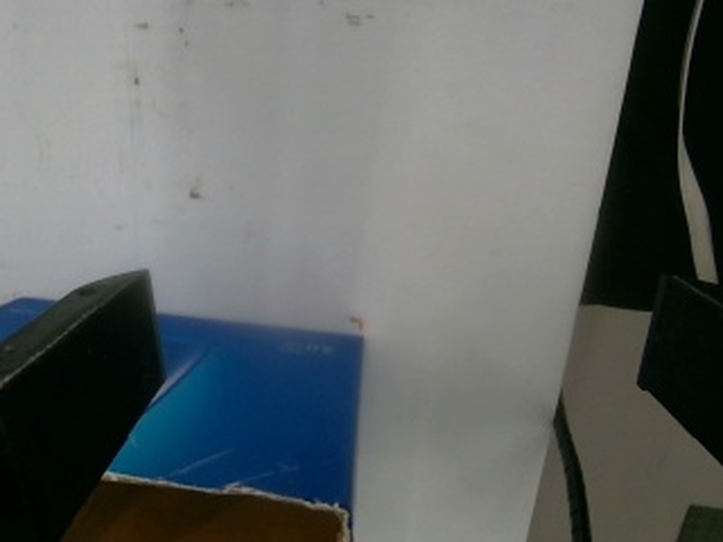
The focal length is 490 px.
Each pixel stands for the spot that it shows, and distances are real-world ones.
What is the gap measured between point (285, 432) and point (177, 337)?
0.120 meters

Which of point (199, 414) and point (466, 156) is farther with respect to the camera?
point (466, 156)

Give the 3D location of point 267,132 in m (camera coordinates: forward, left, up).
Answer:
(0.303, 0.059, 0.086)

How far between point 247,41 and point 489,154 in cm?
16.1

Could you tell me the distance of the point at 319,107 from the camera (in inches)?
11.76

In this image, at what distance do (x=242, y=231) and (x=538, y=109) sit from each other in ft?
0.653

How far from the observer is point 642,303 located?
42.2cm

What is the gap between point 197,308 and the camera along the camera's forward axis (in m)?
0.337

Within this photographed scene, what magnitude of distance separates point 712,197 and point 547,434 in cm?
21.9

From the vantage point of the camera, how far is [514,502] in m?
0.376

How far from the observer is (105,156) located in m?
0.311

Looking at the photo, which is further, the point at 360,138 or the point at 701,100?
the point at 701,100

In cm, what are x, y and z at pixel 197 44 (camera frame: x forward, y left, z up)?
(29.1, 9.8, 13.6)

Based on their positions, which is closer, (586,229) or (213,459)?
(213,459)

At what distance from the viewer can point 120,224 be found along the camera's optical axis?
1.059ft

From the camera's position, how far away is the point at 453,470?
1.208 feet

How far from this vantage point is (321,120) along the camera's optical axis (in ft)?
0.987

